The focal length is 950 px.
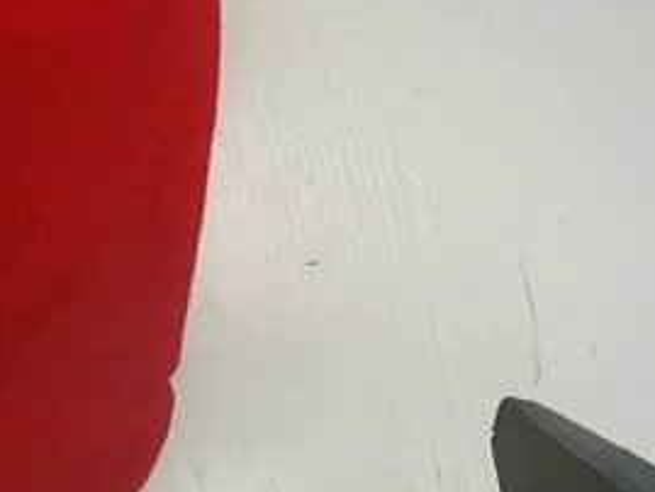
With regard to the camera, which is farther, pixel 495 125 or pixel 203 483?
pixel 495 125

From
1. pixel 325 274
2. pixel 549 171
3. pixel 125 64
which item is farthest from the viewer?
pixel 549 171

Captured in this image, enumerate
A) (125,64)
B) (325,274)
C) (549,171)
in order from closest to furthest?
(125,64)
(325,274)
(549,171)

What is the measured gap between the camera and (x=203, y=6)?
320 millimetres

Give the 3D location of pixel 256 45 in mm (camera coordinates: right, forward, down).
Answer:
(-25, 331, -68)

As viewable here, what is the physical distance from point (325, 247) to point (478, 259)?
6.5 centimetres

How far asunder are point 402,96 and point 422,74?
0.012m

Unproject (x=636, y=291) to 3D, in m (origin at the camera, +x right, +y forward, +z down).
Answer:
(0.126, 0.403, 0.019)

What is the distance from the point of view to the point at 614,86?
397 millimetres

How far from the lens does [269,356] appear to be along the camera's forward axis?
0.333 meters

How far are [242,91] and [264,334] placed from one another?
0.084 meters

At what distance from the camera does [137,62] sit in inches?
12.11

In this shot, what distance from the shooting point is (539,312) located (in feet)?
1.256

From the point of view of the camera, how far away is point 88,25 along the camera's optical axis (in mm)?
297

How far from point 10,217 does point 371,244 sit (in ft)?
0.425

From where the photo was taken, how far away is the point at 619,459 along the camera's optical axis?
119 millimetres

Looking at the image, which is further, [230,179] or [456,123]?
[456,123]

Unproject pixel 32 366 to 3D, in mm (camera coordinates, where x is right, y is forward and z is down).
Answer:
(-94, 294, 38)

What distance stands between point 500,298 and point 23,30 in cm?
20.1

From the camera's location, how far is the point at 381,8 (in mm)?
351

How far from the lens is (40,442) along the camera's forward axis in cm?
29.5

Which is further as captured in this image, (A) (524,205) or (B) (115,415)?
(A) (524,205)

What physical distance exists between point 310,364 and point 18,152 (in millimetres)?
125
